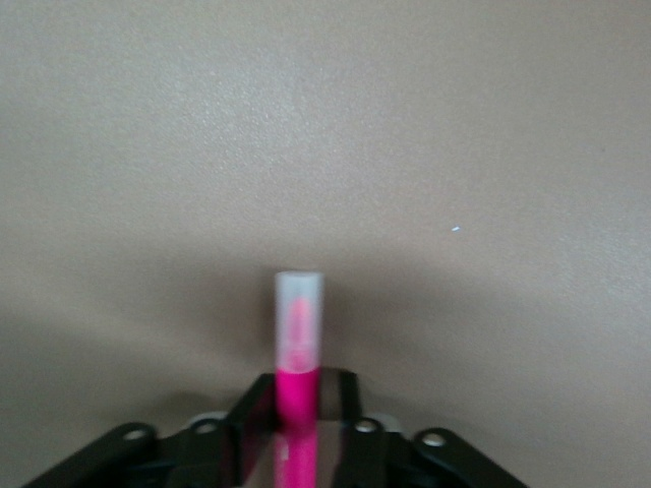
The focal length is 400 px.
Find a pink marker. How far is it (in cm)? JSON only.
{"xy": [297, 289], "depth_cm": 13.8}
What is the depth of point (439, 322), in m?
0.151
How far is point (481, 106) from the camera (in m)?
0.143
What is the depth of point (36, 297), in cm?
14.3
